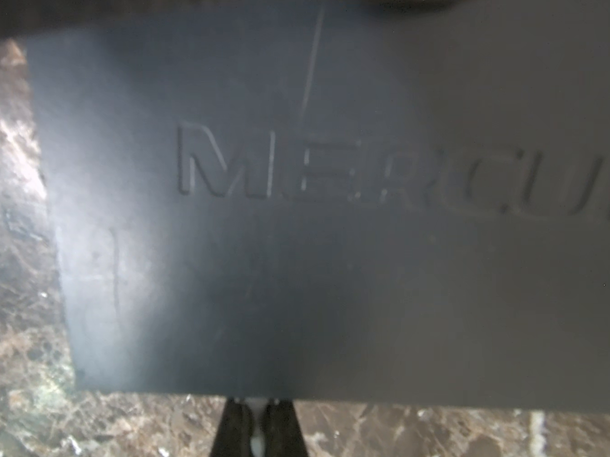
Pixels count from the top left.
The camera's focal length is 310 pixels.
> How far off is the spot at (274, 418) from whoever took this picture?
Around 3.0 inches
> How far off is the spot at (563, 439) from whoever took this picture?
Around 4.9 inches
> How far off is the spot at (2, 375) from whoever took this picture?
Around 3.4 inches
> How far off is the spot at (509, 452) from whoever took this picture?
Around 4.9 inches
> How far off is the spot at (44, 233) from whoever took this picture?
Around 2.9 inches
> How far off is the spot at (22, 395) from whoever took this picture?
Around 3.5 inches
